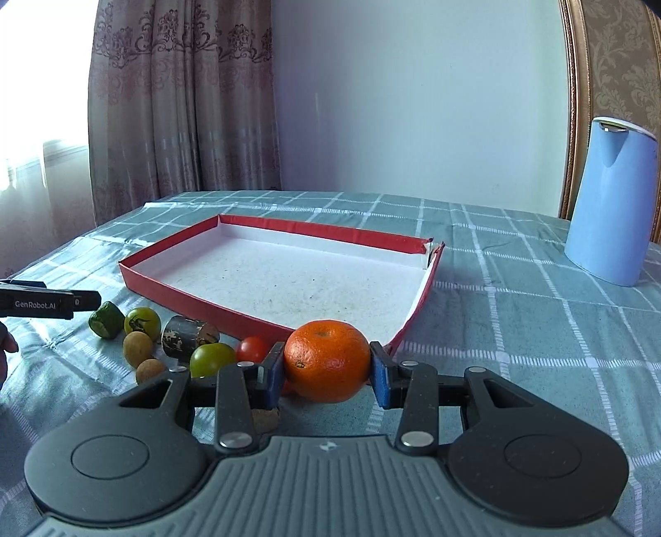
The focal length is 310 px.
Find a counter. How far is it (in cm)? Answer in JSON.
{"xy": [517, 314], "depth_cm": 25.6}
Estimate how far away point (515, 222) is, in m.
0.514
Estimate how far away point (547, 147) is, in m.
0.765
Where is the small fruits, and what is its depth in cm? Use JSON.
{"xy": [143, 324], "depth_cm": 22.3}
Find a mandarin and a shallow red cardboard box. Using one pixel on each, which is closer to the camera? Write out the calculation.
Mandarin: at (326, 359), depth ~ 11.5 cm
Shallow red cardboard box: at (265, 331), depth ~ 21.5 cm
Comparison: 11.5 < 21.5
Closer: mandarin
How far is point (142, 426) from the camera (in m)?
0.054
